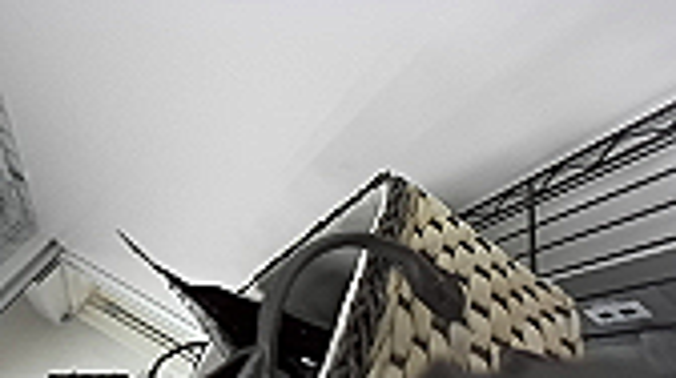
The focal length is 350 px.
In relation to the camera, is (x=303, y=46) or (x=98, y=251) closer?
(x=303, y=46)

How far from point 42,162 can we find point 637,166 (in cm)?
117.1

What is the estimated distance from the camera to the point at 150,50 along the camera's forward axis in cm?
49.4

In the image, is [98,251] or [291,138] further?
[98,251]

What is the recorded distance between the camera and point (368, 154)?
489 millimetres

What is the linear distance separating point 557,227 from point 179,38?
565 millimetres

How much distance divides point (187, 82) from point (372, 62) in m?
0.28

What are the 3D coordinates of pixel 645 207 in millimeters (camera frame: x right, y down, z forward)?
(362, 17, 397)

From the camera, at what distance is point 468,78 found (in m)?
0.36

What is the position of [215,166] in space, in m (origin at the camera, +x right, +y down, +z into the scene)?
(-0.205, -0.046, 0.638)

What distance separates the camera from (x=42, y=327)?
83.72 inches

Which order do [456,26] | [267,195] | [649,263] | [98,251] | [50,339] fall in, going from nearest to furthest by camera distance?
[456,26] → [649,263] → [267,195] → [98,251] → [50,339]

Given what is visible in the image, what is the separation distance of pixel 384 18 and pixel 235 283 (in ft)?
2.75

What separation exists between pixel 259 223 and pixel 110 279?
1.02 m

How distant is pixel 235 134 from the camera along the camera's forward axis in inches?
21.96

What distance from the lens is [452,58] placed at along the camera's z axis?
352 millimetres

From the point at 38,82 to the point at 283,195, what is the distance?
501mm

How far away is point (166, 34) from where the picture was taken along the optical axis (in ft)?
1.52

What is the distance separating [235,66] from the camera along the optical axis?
1.516ft

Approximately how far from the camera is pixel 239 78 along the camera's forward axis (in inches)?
18.69

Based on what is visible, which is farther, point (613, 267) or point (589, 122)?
point (613, 267)

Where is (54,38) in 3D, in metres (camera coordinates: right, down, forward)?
(-0.428, -0.241, 0.545)

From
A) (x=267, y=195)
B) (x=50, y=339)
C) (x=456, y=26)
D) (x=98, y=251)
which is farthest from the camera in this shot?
(x=50, y=339)
